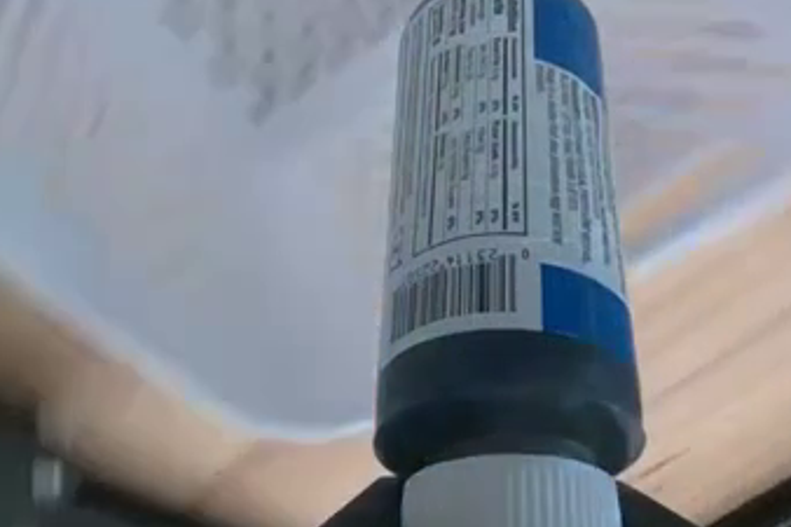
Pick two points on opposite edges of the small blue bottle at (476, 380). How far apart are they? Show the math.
True span ≈ 3.3 cm
Edges: (377, 380), (637, 380)
Apparent span = 637 − 377 = 260 px
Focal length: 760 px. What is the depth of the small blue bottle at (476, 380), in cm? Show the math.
Depth = focal length × true span ÷ apparent span = 760 × 3.3 ÷ 260 = 9.6 cm
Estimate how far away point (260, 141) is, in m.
0.19
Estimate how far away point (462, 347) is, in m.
0.09
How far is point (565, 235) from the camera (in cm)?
10.0
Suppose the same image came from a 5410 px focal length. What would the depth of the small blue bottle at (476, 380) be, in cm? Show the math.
Depth = focal length × true span ÷ apparent span = 5410 × 3.3 ÷ 260 = 68.7 cm
